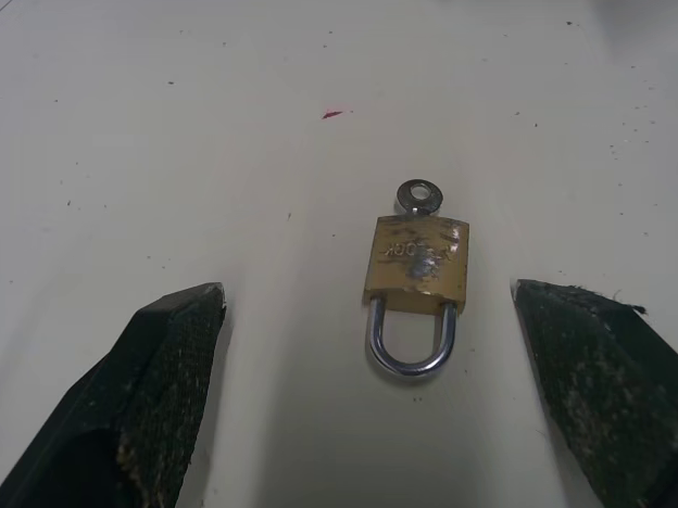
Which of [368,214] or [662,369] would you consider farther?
[368,214]

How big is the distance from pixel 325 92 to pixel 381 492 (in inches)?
5.02

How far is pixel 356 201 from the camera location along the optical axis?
0.125m

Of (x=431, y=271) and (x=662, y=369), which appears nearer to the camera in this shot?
(x=662, y=369)

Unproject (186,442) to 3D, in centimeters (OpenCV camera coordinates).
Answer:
(-2.8, 3.5, 7.7)

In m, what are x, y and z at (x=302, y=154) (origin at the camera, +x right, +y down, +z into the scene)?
(-0.012, -0.032, 0.138)

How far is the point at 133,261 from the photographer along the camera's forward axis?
0.122m

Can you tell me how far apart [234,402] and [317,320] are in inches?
1.08

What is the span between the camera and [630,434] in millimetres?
63

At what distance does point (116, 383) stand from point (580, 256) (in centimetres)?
10.5

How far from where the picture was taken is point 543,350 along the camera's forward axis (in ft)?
0.293

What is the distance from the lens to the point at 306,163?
0.445ft

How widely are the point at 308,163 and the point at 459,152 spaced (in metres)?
0.047

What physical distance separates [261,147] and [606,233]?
10.5 cm

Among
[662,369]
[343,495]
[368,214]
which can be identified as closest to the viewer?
[662,369]

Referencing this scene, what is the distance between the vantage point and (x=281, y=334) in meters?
0.106

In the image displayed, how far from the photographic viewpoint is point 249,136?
0.147 meters

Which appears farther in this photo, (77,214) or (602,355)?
(77,214)

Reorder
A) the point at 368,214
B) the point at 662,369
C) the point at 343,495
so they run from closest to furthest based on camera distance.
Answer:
the point at 662,369, the point at 343,495, the point at 368,214

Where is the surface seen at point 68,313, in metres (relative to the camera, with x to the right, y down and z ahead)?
(-0.073, 0.016, 0.114)

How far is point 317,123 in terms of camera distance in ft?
0.478

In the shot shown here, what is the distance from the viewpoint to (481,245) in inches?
4.41

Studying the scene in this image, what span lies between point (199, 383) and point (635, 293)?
0.100 meters
